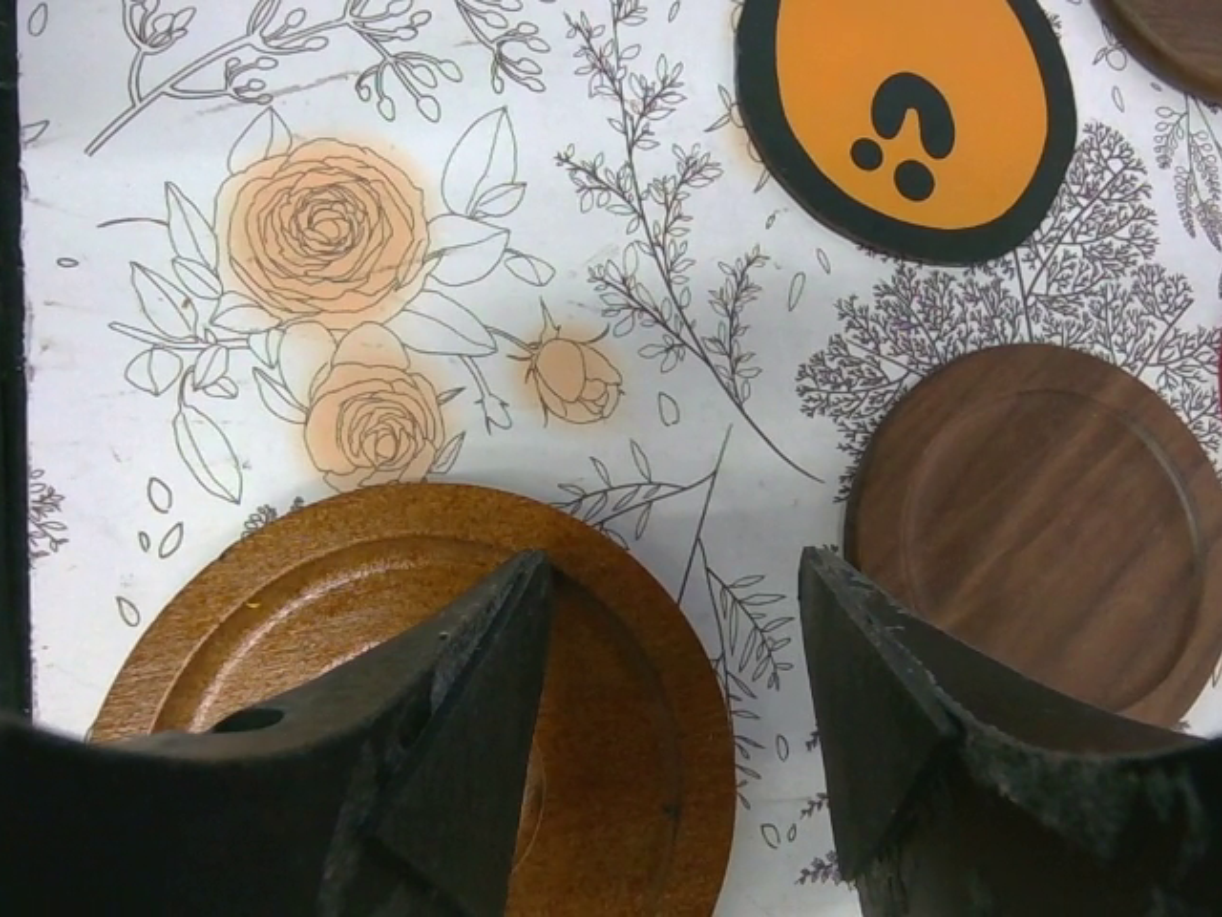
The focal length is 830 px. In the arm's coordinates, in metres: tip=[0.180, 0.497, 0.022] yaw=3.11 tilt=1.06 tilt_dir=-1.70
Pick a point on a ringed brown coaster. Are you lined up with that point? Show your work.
Ringed brown coaster: at (1037, 520)
Going straight down, the gripper lands at: (661, 573)
Error right in the image: about 0.080 m
Error up in the image: about 0.012 m
Image right, in the arm's axes = (cos(yaw), sin(yaw)) = (cos(3.11), sin(3.11)) = (-1.000, 0.032)
Image up, in the arm's axes = (-sin(yaw), cos(yaw)) = (-0.032, -1.000)
Move = error right * image right + error up * image up = 0.080 * (-1.000, 0.032) + 0.012 * (-0.032, -1.000) = (-0.080, -0.009) m
Target = tip + move = (0.180, 0.497) + (-0.080, -0.009) = (0.100, 0.488) m
Length of the move = sqrt((-0.080)^2 + (-0.009)^2) = 0.081 m
Lined up (within 0.02 m)? 0.081 >= 0.02, so no
